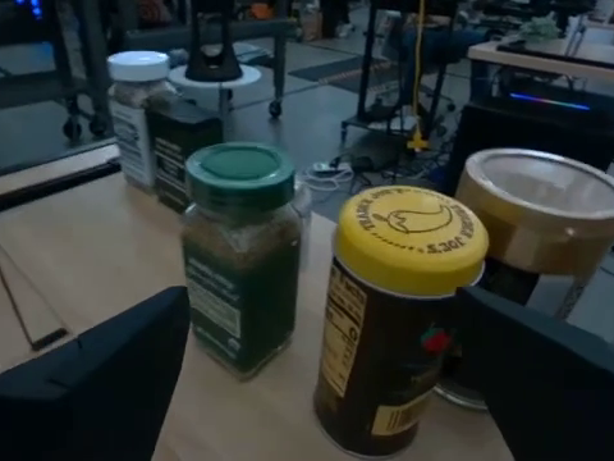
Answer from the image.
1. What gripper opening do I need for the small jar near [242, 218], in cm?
5.2 centimetres
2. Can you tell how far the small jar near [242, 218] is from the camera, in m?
0.166 metres
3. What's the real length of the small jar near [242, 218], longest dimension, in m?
0.115 metres
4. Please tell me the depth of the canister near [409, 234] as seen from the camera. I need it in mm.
129 millimetres
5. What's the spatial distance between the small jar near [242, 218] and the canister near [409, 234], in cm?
6.7 centimetres
